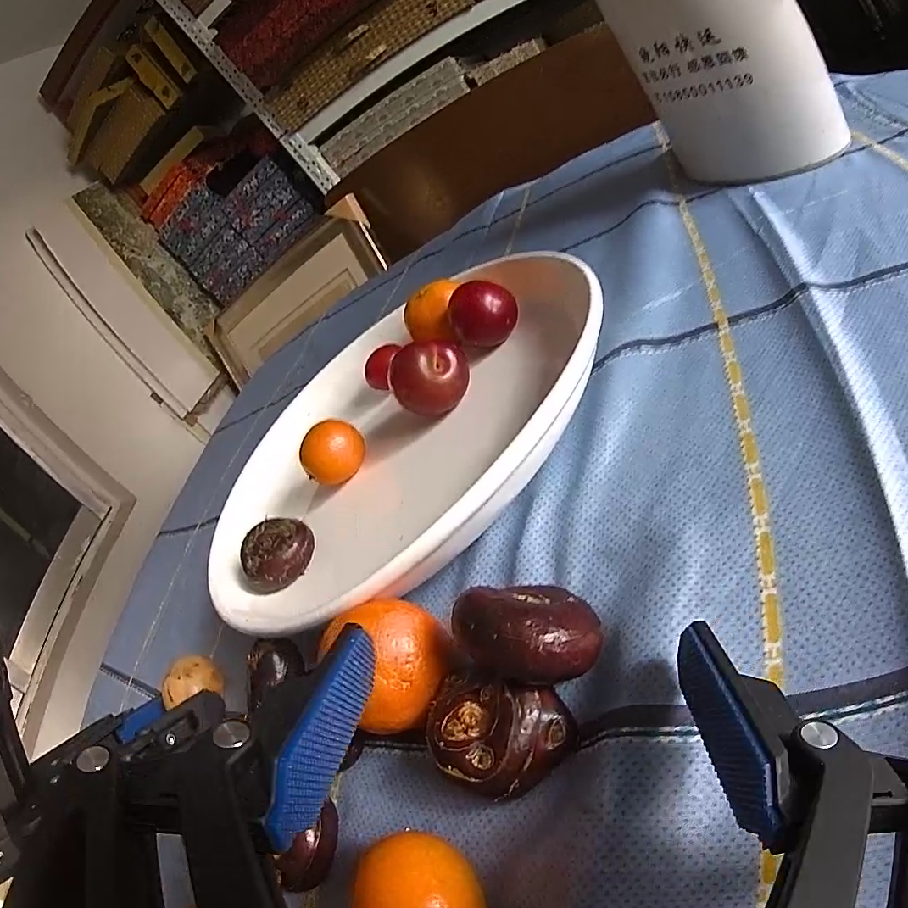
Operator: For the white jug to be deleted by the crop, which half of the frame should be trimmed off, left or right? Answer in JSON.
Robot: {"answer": "right"}
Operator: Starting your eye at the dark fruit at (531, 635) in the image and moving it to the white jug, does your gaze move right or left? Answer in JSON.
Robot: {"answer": "right"}
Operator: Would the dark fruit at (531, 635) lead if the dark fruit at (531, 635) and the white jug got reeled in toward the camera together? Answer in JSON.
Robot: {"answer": "yes"}
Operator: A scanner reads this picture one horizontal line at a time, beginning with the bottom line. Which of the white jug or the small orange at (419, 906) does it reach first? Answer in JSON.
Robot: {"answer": "the small orange"}
